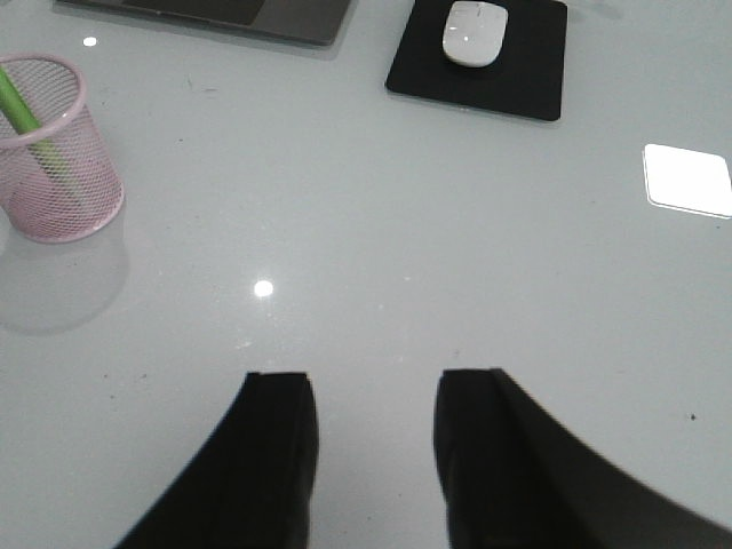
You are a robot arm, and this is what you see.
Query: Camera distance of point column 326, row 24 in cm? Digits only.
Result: 57.7
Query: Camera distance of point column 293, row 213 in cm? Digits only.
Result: 43.9
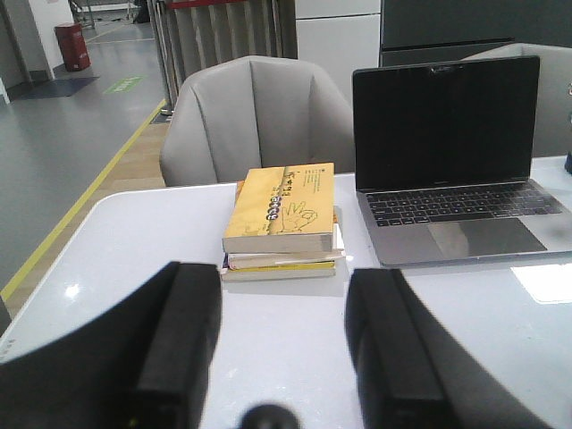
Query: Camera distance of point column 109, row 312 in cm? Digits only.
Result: 8.5
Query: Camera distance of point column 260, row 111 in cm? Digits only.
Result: 110.1
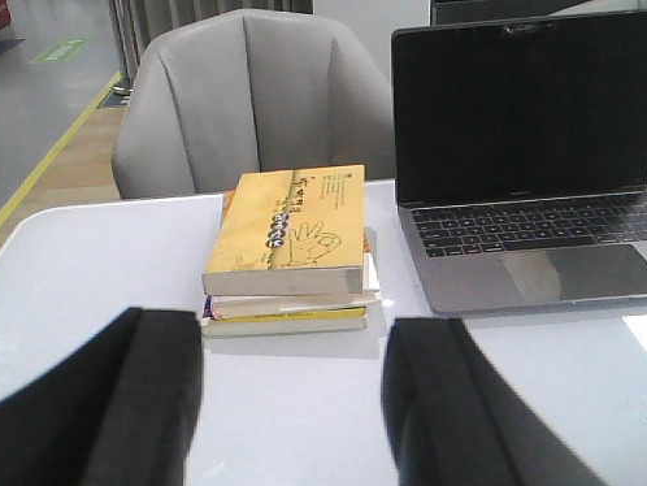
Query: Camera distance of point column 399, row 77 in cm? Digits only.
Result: 71.4
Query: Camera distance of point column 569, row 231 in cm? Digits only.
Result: 69.9
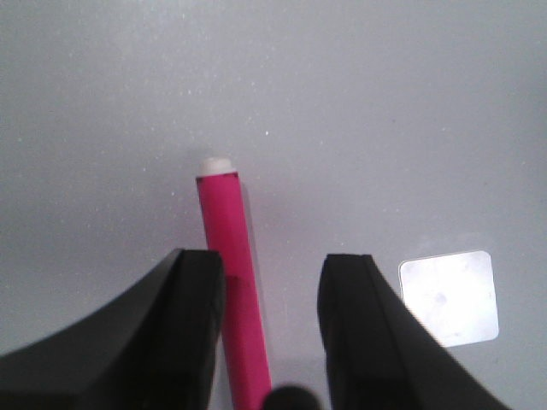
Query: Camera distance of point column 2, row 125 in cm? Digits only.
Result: 15.6
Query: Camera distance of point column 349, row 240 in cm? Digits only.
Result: 16.1
